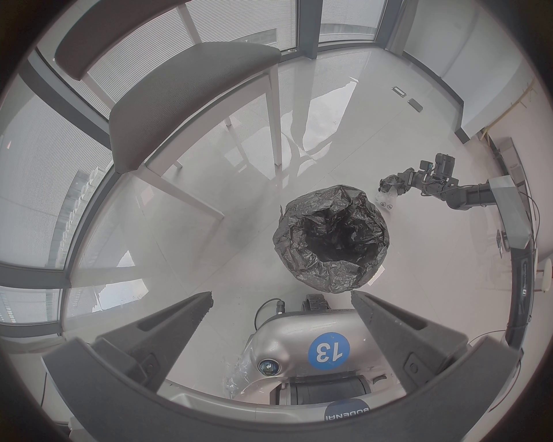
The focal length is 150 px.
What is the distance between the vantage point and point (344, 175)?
0.60m

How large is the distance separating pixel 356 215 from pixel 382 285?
1.361 feet

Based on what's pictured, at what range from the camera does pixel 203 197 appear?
610 mm

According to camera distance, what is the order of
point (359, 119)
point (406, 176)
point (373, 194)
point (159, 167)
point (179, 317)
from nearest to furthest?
point (179, 317) → point (159, 167) → point (406, 176) → point (373, 194) → point (359, 119)

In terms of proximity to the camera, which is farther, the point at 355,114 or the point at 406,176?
the point at 355,114

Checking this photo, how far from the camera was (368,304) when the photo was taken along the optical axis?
0.07m

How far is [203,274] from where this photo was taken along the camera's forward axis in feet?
1.81

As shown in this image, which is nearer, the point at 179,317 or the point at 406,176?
the point at 179,317

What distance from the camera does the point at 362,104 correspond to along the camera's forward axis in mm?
680

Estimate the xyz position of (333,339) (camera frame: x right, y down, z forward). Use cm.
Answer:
(12.8, 26.4, 26.9)

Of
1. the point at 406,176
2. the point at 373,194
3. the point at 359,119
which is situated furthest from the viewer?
the point at 359,119

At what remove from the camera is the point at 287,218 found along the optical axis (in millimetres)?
321

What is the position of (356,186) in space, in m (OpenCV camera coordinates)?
(0.347, -0.157, 0.593)

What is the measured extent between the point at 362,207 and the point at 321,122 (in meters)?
0.58

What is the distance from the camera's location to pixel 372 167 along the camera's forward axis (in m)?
0.60

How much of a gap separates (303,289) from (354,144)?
0.70 m

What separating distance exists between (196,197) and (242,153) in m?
0.35

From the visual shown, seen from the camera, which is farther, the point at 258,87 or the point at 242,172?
the point at 242,172

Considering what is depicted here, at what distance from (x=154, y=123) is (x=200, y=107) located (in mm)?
76

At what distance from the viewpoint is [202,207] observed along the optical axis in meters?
0.43

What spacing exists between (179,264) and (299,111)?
0.95m

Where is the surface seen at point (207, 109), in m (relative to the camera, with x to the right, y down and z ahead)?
(-0.123, -0.201, 0.213)

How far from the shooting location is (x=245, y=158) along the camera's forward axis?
2.073 feet
